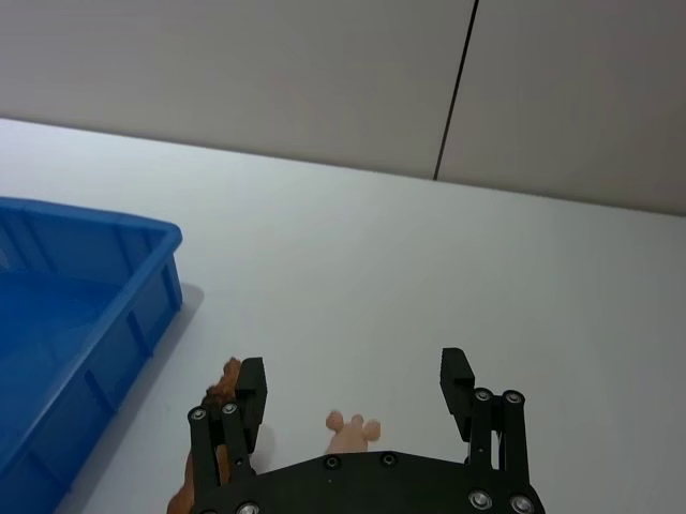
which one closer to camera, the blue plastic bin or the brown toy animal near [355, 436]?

The brown toy animal.

